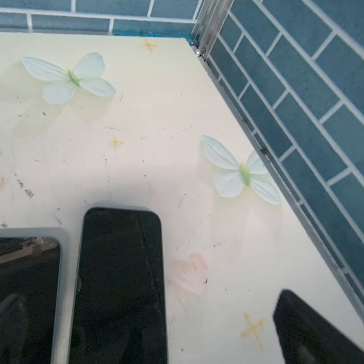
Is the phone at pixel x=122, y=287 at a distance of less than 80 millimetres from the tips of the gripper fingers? no
